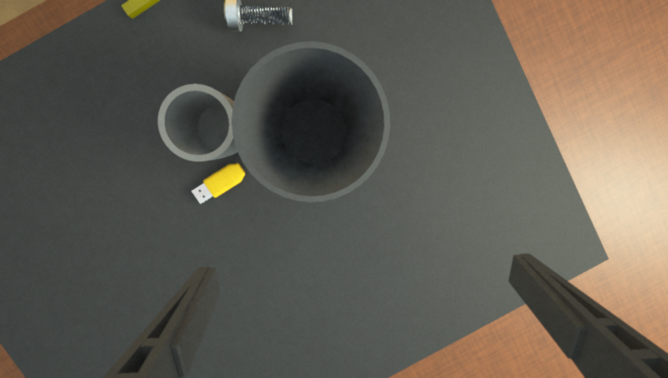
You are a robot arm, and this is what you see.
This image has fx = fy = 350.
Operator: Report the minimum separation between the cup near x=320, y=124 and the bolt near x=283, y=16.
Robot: Roughly 5 centimetres
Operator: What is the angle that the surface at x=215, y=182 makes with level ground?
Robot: Roughly 1°
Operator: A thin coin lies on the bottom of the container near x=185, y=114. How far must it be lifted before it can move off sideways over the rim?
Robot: Roughly 5 centimetres
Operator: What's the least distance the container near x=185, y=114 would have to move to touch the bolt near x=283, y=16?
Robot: Roughly 5 centimetres
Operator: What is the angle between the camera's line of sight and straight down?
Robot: Roughly 7°
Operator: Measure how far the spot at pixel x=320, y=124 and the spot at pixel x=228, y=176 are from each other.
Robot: Roughly 8 centimetres
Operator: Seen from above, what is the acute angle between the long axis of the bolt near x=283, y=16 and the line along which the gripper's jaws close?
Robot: Roughly 3°
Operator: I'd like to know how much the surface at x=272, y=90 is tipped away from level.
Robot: Roughly 83°
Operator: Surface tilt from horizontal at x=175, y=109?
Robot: Roughly 90°
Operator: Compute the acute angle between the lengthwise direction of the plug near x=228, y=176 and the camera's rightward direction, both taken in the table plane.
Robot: Roughly 32°
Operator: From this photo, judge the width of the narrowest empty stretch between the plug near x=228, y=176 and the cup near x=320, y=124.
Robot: Roughly 3 centimetres
